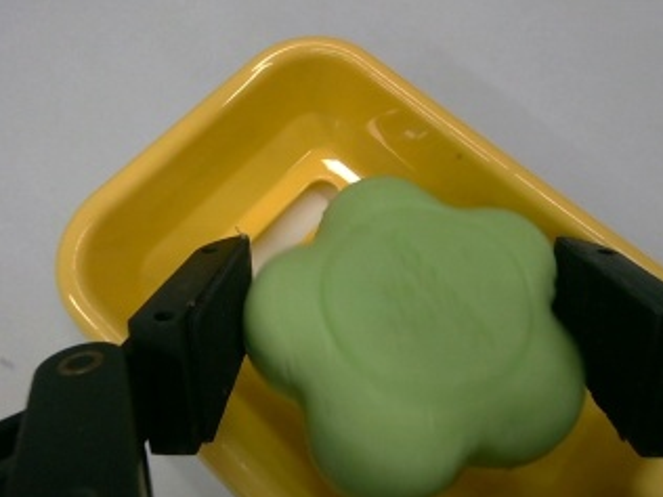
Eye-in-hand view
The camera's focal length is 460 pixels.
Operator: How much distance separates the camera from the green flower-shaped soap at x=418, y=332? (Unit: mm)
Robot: The green flower-shaped soap at x=418, y=332 sits about 84 mm away.
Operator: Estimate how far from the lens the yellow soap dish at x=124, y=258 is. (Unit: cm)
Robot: The camera is 11.3 cm from the yellow soap dish at x=124, y=258.
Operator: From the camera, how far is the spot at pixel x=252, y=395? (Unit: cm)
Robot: Somewhere near 10.4 cm.
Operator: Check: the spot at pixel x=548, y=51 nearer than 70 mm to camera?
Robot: No
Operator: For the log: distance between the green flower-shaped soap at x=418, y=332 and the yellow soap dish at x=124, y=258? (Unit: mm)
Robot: Somewhere around 73 mm.
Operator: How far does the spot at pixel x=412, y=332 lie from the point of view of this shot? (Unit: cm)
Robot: 8.4 cm.
